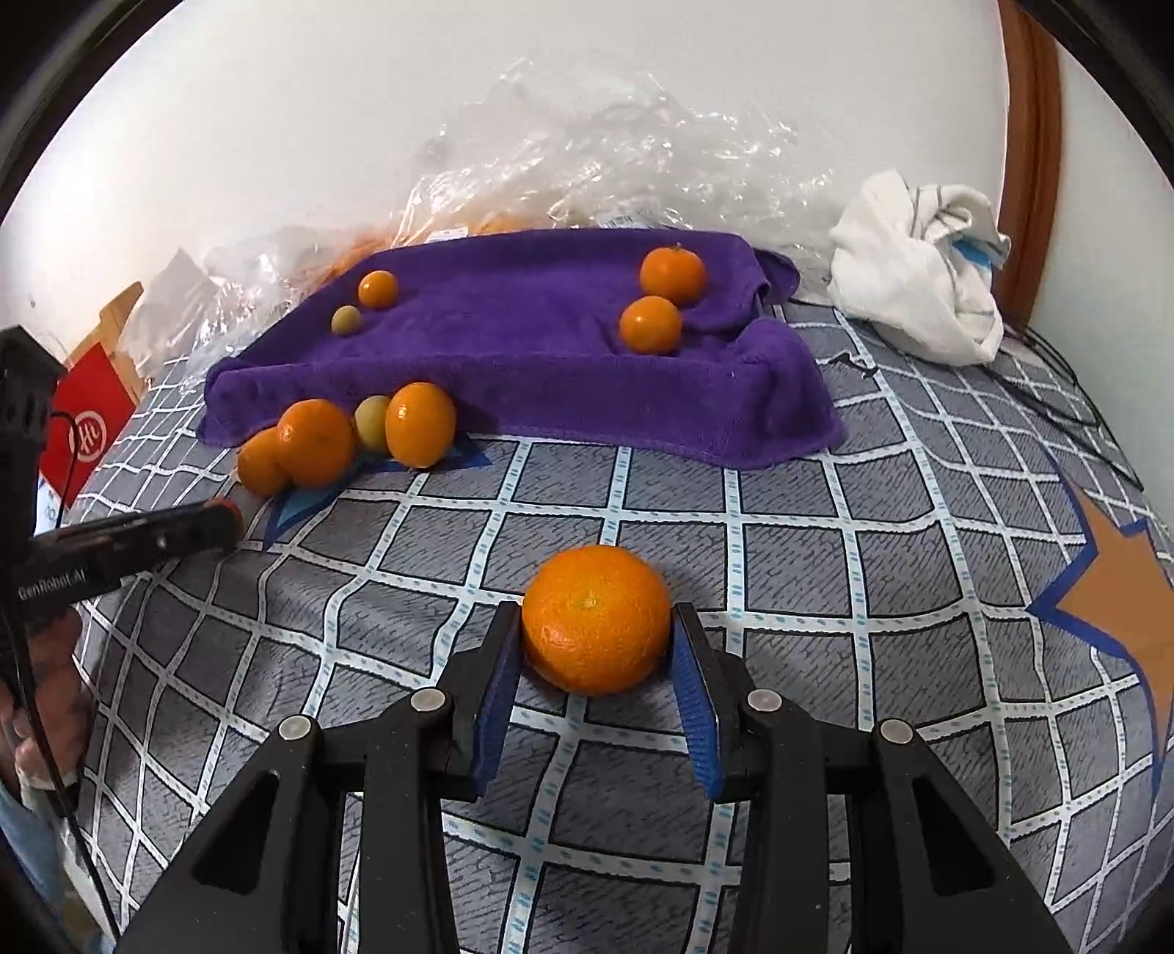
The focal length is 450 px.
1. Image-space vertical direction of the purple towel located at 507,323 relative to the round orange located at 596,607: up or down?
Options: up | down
up
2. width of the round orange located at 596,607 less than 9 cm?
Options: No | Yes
Yes
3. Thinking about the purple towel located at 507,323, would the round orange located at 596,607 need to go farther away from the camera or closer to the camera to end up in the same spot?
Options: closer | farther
farther
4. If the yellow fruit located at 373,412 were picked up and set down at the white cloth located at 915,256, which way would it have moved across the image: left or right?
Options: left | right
right
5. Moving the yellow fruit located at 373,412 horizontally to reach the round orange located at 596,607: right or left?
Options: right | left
right
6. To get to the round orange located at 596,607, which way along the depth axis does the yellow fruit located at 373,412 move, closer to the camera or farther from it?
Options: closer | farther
closer
